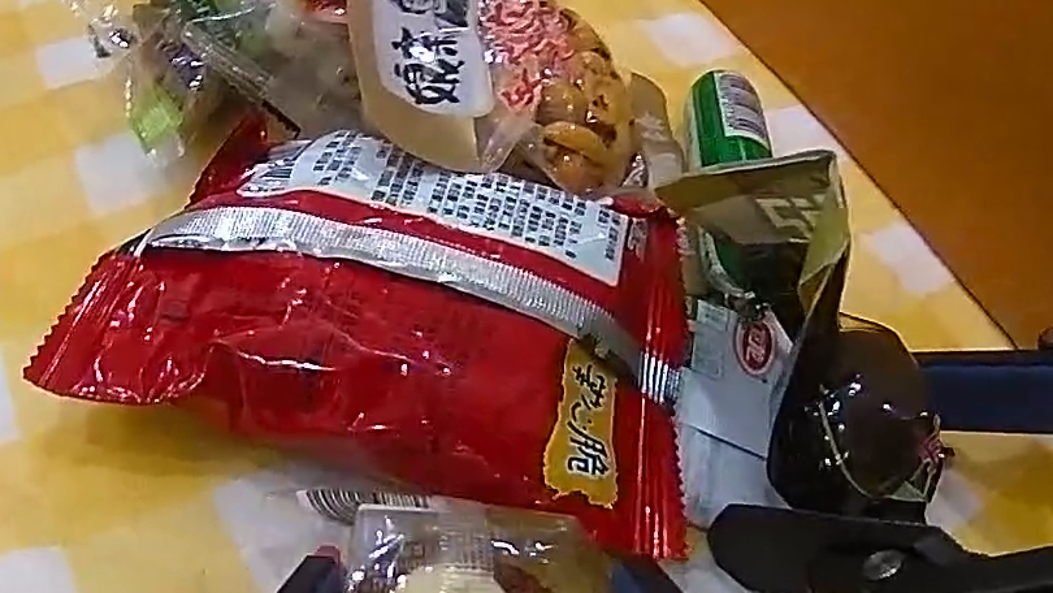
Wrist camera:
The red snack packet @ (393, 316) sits 172mm from the camera.
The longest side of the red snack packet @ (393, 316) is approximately 112mm.
